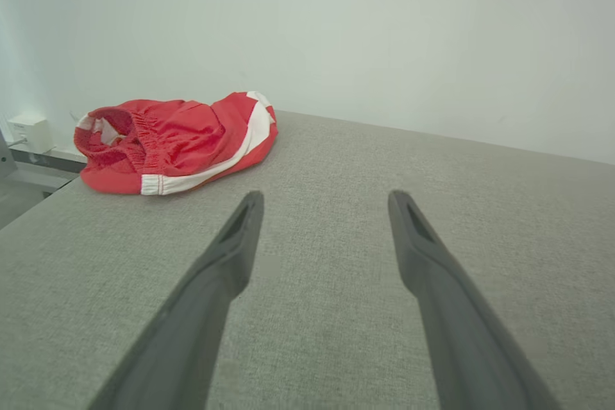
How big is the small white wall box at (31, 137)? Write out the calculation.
True span ≈ 10.9 cm
Edges: (25, 114), (36, 153)
Apparent span = sqrt((36 - 25)^2 + (153 - 114)^2) = 41 px
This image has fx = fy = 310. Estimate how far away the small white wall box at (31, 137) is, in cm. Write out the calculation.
Depth = focal length * true span / apparent span = 310 * 10.9 / 41 = 82.4 cm
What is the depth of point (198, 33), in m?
0.645
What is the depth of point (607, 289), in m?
0.238
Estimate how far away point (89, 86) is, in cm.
74.5
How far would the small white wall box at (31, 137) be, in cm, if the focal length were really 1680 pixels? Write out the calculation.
Depth = focal length * true span / apparent span = 1680 * 10.9 / 41 = 446.6 cm
